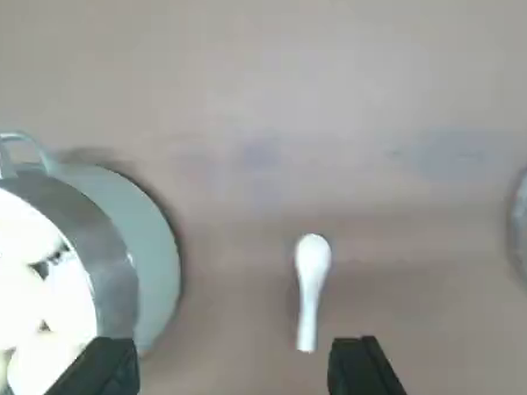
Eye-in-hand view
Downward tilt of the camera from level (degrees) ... 81 degrees
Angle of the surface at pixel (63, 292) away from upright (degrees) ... 65 degrees
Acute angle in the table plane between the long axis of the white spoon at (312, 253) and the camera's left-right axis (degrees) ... 89 degrees
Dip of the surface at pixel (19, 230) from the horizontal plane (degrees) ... 18 degrees
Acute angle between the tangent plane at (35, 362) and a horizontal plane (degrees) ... 29 degrees
